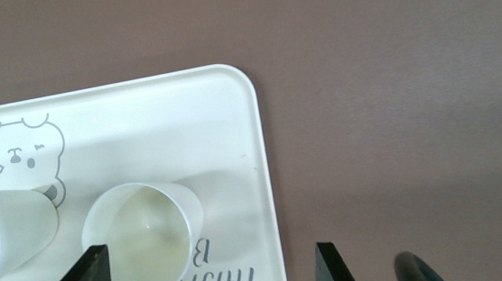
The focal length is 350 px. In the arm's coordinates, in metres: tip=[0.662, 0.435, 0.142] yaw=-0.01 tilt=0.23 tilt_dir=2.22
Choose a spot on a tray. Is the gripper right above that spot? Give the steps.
Tray: at (183, 127)
Where the gripper would land: (244, 202)
Error right in the image: about -0.053 m
Error up in the image: about 0.065 m
Image right, in the arm's axes = (cos(yaw), sin(yaw)) = (cos(-0.01), sin(-0.01)) = (1.000, -0.010)
Image up, in the arm's axes = (-sin(yaw), cos(yaw)) = (0.010, 1.000)
Move = error right * image right + error up * image up = -0.053 * (1.000, -0.010) + 0.065 * (0.010, 1.000) = (-0.052, 0.066) m
Goal = tip + move = (0.662, 0.435) + (-0.052, 0.066) = (0.610, 0.501) m
Length of the move = sqrt((-0.052)^2 + 0.066^2) = 0.084 m
Lined up (within 0.02 m)? 0.084 >= 0.02, so no
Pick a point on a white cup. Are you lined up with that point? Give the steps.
White cup: at (149, 222)
Where the gripper would land: (244, 202)
Error right in the image: about -0.083 m
Error up in the image: about -0.017 m
Image right, in the arm's axes = (cos(yaw), sin(yaw)) = (cos(-0.01), sin(-0.01)) = (1.000, -0.010)
Image up, in the arm's axes = (-sin(yaw), cos(yaw)) = (0.010, 1.000)
Move = error right * image right + error up * image up = -0.083 * (1.000, -0.010) + (-0.017) * (0.010, 1.000) = (-0.083, -0.016) m
Goal = tip + move = (0.662, 0.435) + (-0.083, -0.016) = (0.579, 0.419) m
Length of the move = sqrt((-0.083)^2 + (-0.016)^2) = 0.085 m
Lined up (within 0.02 m)? 0.085 >= 0.02, so no
